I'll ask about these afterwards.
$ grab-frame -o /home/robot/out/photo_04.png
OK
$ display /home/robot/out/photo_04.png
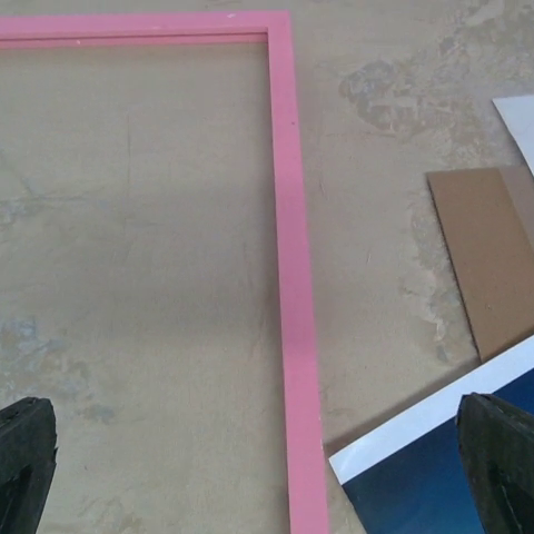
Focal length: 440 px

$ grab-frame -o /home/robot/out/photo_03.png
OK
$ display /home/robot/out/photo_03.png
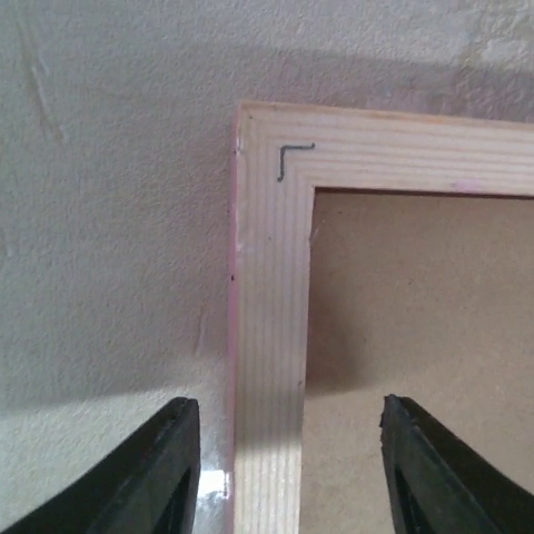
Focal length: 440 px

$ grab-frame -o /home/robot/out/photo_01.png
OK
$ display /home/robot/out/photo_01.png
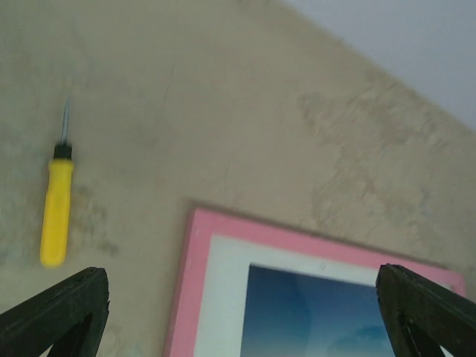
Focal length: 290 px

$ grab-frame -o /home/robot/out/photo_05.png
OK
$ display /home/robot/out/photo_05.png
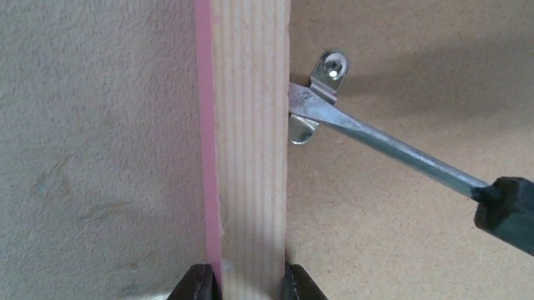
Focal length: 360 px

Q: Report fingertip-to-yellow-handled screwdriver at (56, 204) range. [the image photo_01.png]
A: The gap is 19.5 cm.
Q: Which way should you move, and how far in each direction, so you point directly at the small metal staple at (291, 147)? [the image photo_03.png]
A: 0.1 cm left and 5.6 cm up should do it.
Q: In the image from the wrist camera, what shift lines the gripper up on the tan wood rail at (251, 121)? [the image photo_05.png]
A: That's 0.0 cm right and 4.8 cm up.
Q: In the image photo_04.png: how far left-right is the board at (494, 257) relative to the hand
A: Estimate: 16.6 cm right.
